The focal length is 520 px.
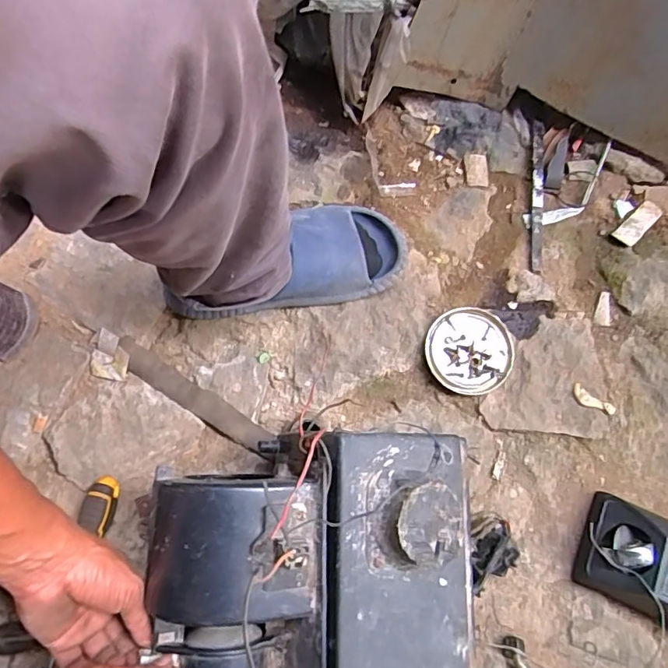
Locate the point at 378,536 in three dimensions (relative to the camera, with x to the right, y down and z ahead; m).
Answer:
(0.037, 0.166, 0.426)

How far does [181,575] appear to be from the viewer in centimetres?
40.4

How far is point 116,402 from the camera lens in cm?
60.6

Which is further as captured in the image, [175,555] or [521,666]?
[521,666]

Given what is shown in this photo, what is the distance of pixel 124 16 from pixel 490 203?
1.993 feet

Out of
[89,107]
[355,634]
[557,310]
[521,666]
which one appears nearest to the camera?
[89,107]

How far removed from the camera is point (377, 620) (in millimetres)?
418

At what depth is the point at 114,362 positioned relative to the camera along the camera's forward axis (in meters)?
0.62

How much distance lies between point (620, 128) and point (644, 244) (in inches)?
6.10

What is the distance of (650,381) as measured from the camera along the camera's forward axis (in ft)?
2.03

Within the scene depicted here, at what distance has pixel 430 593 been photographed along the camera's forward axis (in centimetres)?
44.3

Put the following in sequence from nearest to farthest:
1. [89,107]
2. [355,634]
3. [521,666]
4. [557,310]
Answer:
[89,107] → [355,634] → [521,666] → [557,310]

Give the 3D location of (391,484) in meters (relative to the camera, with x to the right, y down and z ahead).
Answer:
(0.048, 0.126, 0.438)

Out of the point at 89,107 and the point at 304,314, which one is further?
the point at 304,314

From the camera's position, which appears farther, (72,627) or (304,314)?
(304,314)

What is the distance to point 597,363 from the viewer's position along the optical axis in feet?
2.06

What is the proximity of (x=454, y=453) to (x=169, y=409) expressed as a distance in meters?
0.33

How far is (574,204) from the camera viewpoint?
2.249 feet

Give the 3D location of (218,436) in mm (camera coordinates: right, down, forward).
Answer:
(-135, 119, 609)

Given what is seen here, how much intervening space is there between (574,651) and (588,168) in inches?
22.84

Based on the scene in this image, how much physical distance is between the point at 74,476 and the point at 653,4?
823 millimetres

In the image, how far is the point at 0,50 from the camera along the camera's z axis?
144mm

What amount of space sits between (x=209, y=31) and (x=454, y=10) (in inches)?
20.98
